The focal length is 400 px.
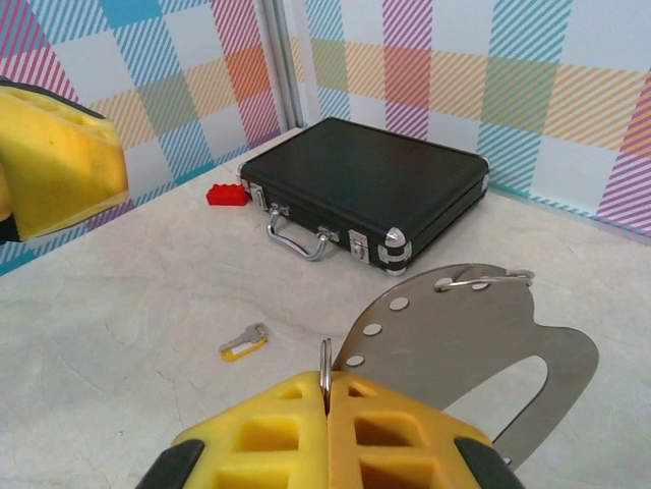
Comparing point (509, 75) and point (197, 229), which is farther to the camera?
point (197, 229)

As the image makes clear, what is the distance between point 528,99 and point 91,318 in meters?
0.609

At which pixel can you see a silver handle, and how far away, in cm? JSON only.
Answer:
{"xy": [294, 236], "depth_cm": 54.9}

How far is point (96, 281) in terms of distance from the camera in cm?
53.7

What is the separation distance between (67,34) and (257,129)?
37.0cm

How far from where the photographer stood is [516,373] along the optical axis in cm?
35.2

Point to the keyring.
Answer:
(324, 362)

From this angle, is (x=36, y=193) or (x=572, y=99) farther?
(x=572, y=99)

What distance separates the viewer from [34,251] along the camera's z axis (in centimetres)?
64.5

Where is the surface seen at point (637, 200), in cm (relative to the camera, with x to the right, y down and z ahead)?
(37.5, -5.4, 46.9)

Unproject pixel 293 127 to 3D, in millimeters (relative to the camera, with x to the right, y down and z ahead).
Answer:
(-60, -260, 882)

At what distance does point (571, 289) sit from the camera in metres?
0.413

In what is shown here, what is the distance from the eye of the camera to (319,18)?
27.32 inches

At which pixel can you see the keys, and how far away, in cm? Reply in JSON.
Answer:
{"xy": [244, 343], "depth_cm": 42.0}

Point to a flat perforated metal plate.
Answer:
(458, 336)

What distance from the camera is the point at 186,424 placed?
0.360 m

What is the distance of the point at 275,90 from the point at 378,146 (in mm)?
366

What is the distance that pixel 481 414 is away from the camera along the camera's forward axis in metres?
0.329

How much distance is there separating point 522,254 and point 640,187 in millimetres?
156

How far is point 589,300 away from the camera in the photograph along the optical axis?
1.316 feet

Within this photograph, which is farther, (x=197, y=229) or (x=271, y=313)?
(x=197, y=229)
